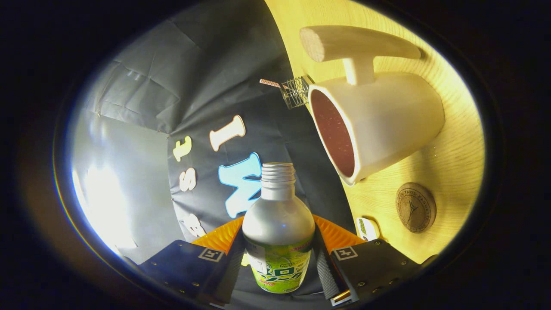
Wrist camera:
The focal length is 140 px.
* **the white cup @ (387, 125) z distance from camera:** 4.9 cm
* **depth of the surface at (254, 237):** 9.2 cm
* **the surface at (229, 170) ↔ the white cup @ (387, 125) distance:** 76.0 cm
* **the silver bottle @ (278, 219) / the surface at (237, 180) distance:** 65.0 cm
* **Euclidean distance the surface at (210, 237) to the surface at (293, 148):** 58.2 cm
* **the surface at (238, 179) distance from the surface at (194, 163):** 42.5 cm
